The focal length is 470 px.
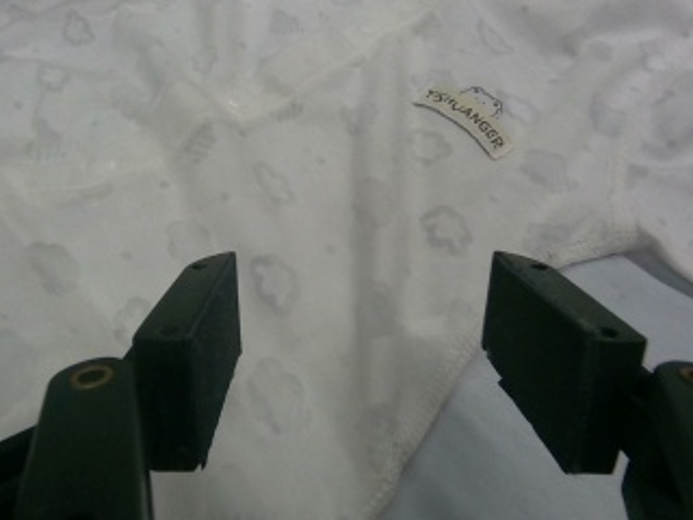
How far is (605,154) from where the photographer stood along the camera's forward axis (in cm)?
17.1

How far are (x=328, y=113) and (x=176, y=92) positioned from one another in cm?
5.8

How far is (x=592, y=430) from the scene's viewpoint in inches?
2.75

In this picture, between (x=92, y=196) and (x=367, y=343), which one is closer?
(x=367, y=343)

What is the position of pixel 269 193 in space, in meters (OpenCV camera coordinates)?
(-0.026, -0.023, 0.160)

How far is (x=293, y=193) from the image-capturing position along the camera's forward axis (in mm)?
160

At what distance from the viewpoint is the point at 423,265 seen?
14.7 cm

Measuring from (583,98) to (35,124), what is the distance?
21.0 centimetres

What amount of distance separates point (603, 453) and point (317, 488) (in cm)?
6.9

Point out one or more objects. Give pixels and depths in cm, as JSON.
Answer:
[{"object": "cloth", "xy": [295, 163], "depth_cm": 16.7}, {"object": "small label", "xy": [466, 120], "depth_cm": 17.8}]

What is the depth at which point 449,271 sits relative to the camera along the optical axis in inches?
5.77

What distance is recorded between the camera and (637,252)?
152 mm

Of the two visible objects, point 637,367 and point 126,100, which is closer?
point 637,367

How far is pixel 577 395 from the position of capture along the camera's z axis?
7.0 centimetres

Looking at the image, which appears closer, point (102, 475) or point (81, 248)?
point (102, 475)

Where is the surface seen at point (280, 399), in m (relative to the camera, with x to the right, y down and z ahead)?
(-0.018, 0.038, 0.126)

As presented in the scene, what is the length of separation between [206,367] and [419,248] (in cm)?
9.1

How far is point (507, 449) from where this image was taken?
0.400 ft
